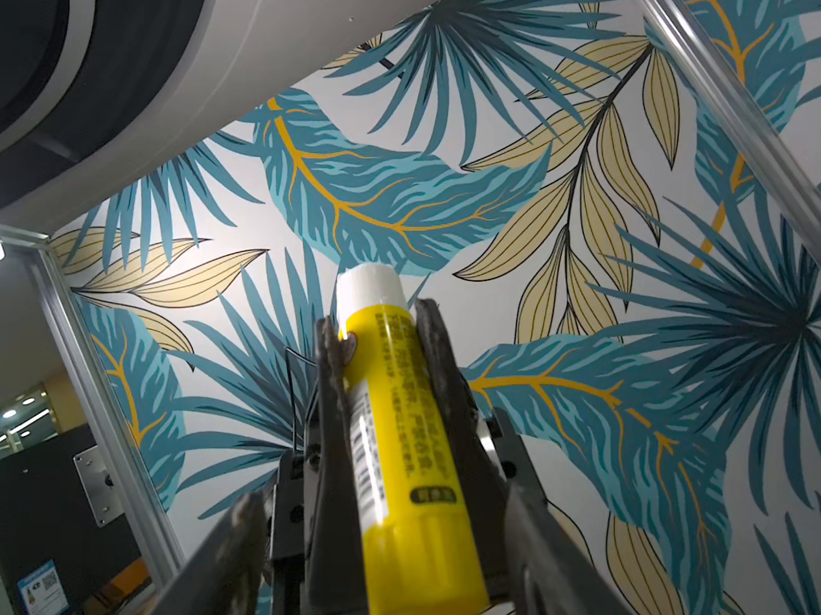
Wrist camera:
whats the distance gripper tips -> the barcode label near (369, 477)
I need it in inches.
0.3 in
